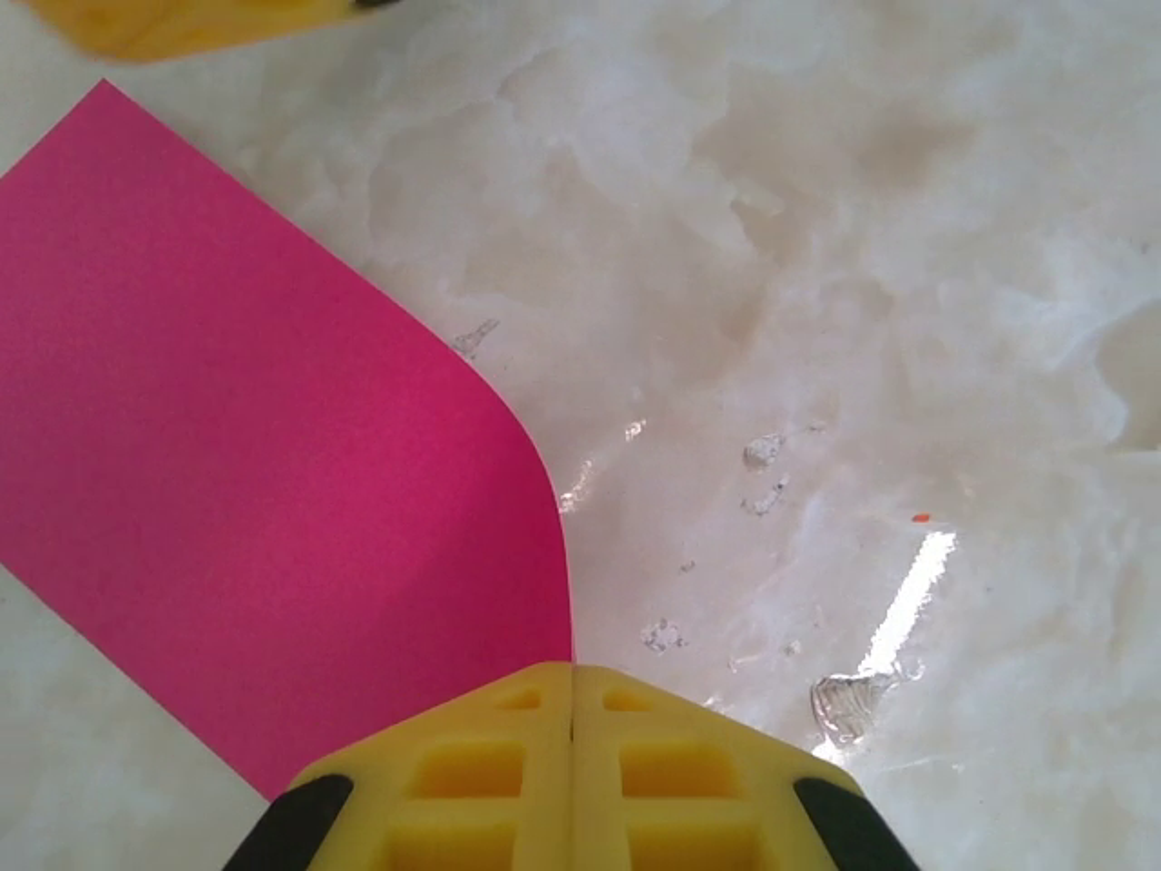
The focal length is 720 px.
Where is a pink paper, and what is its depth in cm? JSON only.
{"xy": [276, 499], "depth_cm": 15.3}
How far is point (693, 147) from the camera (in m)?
0.174
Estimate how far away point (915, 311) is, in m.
0.169
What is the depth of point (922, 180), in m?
0.175
